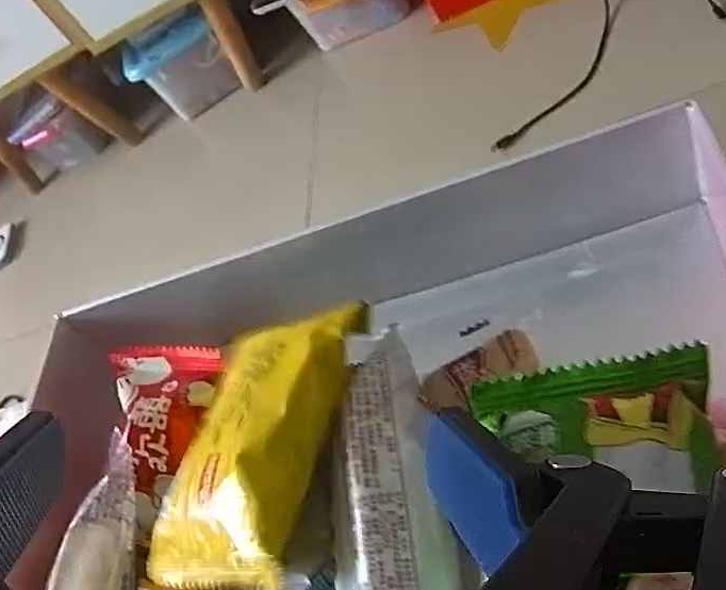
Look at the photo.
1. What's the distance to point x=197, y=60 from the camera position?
Relative to the camera, point x=197, y=60 sits at a depth of 42.4 in.
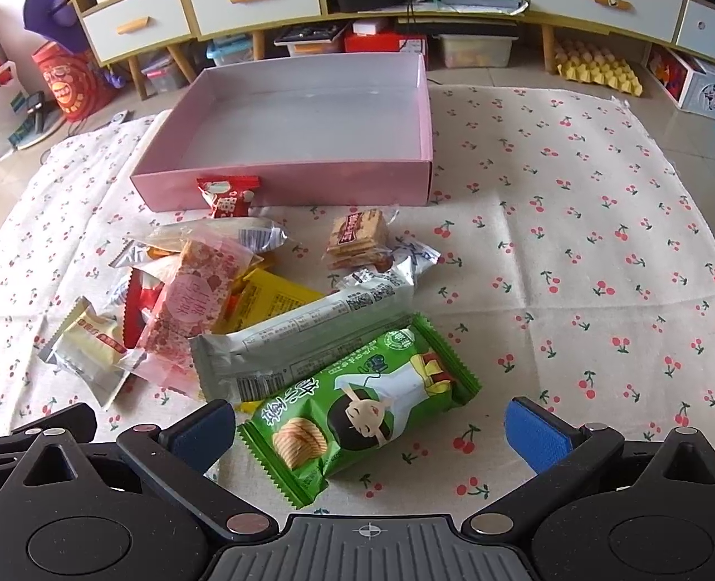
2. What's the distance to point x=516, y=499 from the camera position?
Relative to the camera, point x=516, y=499 sits at a depth of 2.4 in.
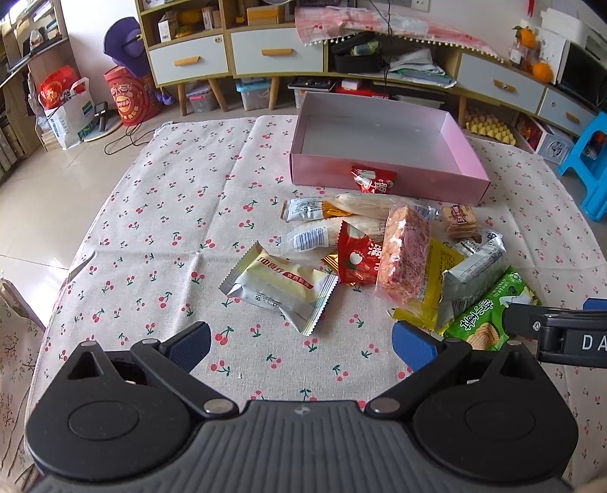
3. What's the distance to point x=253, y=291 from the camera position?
Relative to the camera, point x=253, y=291 sits at a depth of 9.1 in.
